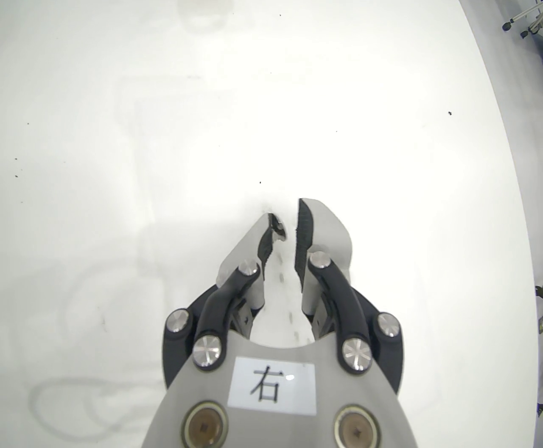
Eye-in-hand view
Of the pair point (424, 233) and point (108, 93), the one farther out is point (424, 233).
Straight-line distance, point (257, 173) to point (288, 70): 3.4 in.
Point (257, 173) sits 5.7 in from the camera.
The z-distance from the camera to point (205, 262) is 5.2 in.
